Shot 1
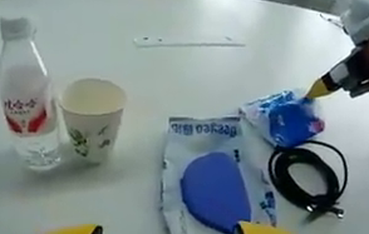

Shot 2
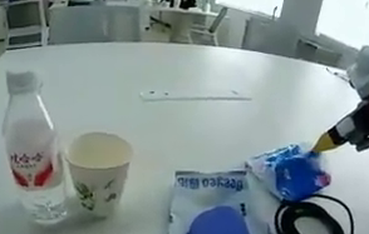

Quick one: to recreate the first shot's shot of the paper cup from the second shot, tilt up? No
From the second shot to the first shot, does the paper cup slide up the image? Yes
